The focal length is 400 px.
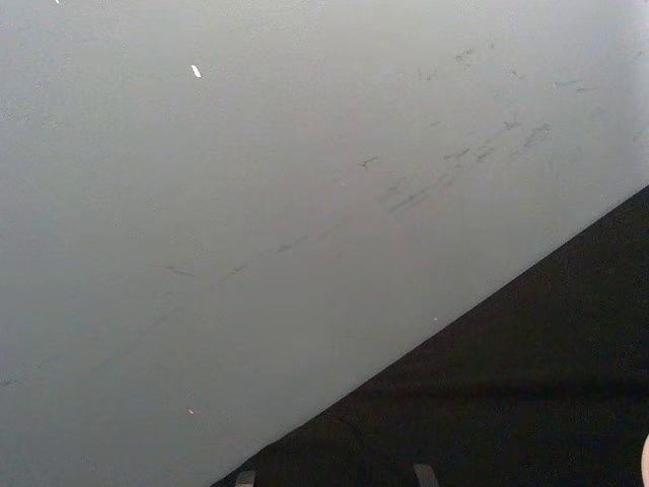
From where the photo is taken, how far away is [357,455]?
370 millimetres

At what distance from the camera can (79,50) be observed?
317 millimetres

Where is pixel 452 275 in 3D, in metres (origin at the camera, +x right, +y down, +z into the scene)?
(0.155, 0.047, 0.489)

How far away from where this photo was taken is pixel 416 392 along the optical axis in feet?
1.352

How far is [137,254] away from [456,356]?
343 millimetres

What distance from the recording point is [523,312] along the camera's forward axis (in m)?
0.455

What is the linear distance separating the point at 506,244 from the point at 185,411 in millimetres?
426

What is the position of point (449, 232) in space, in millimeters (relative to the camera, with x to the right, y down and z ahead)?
(147, -5, 475)

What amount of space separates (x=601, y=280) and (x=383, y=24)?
36.7cm

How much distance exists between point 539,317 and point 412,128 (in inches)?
9.80

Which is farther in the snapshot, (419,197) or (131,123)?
(419,197)

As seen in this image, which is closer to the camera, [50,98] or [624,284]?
[50,98]

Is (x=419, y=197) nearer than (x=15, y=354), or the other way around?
(x=15, y=354)

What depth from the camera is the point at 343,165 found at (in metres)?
0.410

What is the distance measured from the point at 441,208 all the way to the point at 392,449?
26.0 centimetres

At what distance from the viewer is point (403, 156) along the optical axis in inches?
17.07

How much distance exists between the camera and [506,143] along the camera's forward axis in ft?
1.581

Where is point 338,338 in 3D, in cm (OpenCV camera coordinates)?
(1.3, 11.3, 44.9)

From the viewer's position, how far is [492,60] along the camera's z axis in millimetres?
453

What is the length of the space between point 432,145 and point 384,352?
24.6 cm

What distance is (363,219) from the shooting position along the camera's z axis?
0.431 m
